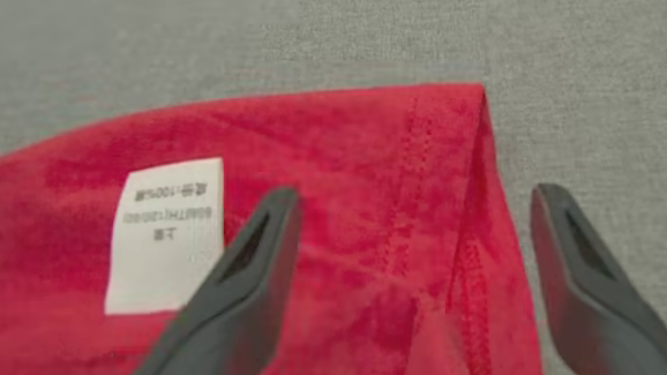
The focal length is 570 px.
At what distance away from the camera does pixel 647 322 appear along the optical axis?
7.3 cm

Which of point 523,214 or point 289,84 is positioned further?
point 289,84

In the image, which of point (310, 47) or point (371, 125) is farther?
point (310, 47)

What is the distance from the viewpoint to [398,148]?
0.476ft

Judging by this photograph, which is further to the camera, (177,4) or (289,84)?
(177,4)

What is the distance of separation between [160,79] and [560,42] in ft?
0.50

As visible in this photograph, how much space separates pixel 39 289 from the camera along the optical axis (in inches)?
5.54

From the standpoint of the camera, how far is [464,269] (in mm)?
137

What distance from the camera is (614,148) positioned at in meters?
0.16

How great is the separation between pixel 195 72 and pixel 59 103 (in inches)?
2.05

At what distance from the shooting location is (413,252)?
132 millimetres

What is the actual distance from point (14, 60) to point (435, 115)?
0.20 meters

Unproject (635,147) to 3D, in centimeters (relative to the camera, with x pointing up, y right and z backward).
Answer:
(1.2, 8.9, -15.8)

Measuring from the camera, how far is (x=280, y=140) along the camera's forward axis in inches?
5.97

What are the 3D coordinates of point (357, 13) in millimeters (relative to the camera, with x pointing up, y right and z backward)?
(74, 10, -236)

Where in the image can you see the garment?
[316, 201]

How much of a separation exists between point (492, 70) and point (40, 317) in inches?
5.93

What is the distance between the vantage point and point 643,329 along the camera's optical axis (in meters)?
0.07
